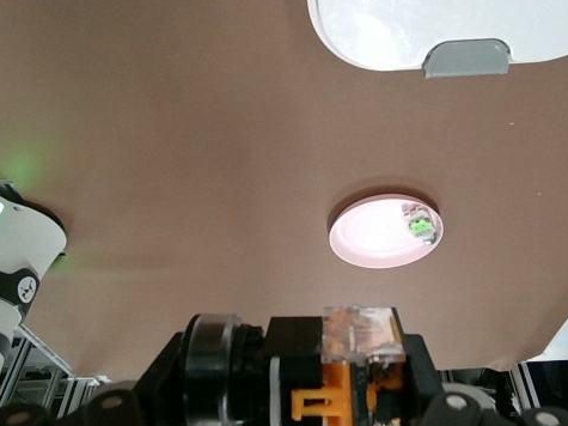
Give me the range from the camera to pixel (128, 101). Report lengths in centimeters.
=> 57.0 cm
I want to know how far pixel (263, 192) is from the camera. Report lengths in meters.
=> 0.691 m
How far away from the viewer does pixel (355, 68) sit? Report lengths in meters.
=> 0.522 m
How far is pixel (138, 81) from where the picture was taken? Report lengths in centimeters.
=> 54.8 cm
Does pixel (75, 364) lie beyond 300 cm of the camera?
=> No
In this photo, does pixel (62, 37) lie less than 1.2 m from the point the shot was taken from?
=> Yes
